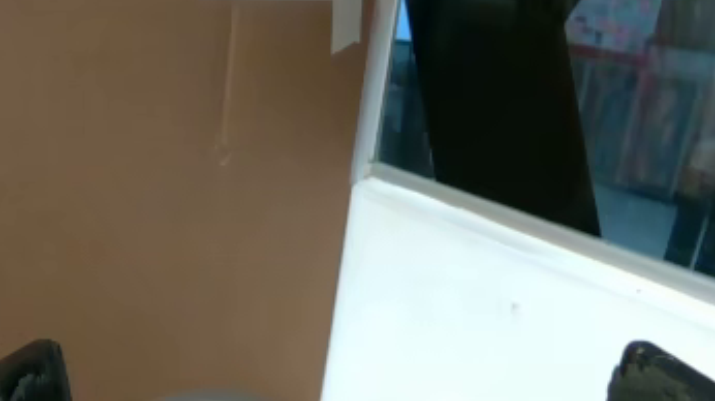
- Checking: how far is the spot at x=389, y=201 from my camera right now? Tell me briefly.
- Around 839 millimetres.
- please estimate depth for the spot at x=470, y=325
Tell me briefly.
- The camera is 793 millimetres from the spot at x=470, y=325.
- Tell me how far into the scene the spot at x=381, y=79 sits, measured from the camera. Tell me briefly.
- Maybe 835 millimetres.
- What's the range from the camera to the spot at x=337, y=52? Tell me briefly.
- That's 756 millimetres.
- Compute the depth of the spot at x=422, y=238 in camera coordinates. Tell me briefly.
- The depth is 817 millimetres.
